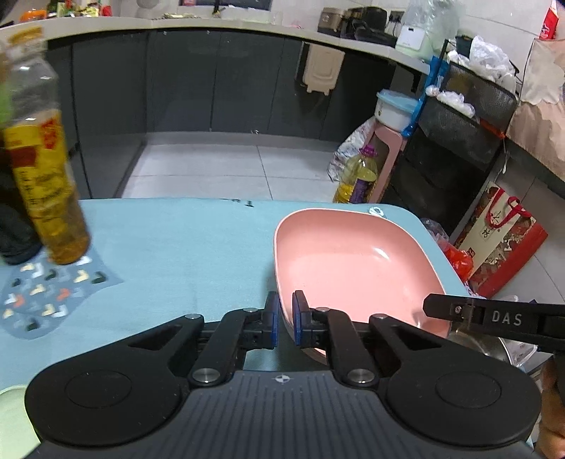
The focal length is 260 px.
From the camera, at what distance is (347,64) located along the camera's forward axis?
1.25 m

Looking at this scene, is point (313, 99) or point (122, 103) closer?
point (122, 103)

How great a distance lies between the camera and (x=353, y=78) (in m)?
1.32

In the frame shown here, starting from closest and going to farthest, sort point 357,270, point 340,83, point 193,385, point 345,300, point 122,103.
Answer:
point 193,385 < point 345,300 < point 357,270 < point 122,103 < point 340,83

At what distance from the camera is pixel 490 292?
0.74 m

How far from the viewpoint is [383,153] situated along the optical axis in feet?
3.56

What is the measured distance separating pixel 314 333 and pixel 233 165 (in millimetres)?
1398

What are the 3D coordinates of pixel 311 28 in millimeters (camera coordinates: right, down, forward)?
(213, -1517, 1479)

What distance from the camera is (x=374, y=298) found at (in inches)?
8.02

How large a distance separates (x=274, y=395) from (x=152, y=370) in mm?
33

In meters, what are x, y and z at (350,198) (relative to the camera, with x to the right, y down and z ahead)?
(0.307, -0.176, 1.167)

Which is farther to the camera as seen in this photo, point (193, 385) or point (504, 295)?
point (504, 295)

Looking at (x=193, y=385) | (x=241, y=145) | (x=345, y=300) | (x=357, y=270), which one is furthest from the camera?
(x=241, y=145)

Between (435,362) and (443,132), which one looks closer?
(435,362)

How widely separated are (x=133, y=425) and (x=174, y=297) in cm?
18.0

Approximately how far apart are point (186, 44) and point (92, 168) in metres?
0.87

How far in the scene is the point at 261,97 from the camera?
135.9 cm

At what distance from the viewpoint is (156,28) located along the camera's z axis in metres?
0.93

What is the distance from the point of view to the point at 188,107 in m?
1.31

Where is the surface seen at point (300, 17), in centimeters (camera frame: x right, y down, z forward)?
(13.0, -158.7, 142.1)

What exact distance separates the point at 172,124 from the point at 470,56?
1.50 meters

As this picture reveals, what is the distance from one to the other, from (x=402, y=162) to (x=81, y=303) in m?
1.14

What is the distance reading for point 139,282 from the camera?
209 mm
